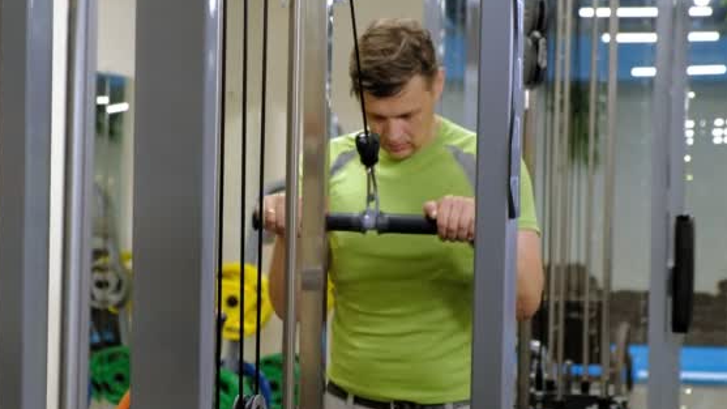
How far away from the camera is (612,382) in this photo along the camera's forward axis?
11.3 ft

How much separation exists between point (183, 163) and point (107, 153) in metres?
3.17

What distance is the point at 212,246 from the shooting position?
91 centimetres

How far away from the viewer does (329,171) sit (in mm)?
1647

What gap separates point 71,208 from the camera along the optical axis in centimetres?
158

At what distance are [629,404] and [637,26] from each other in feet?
4.29

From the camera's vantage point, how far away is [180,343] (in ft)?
2.98

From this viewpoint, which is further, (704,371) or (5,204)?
(704,371)

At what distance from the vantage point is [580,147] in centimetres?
344

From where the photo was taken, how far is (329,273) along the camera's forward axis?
5.65 ft

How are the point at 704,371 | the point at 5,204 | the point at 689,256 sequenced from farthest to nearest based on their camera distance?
the point at 704,371 > the point at 689,256 > the point at 5,204

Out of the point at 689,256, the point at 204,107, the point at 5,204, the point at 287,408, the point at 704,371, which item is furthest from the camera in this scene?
the point at 704,371

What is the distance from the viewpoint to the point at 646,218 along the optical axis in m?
3.54

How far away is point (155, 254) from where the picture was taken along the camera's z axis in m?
0.91

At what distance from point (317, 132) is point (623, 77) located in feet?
7.38

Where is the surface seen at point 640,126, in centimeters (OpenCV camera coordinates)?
(97, -27, 354)

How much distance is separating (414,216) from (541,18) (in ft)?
2.48

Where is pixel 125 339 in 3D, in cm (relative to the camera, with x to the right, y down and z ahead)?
(-90, 51, 380)

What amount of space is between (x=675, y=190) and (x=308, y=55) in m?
1.79

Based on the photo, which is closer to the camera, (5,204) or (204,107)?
(204,107)

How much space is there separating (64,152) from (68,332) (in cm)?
31

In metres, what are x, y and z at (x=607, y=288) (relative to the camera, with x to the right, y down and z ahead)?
(0.82, 0.28, 3.39)
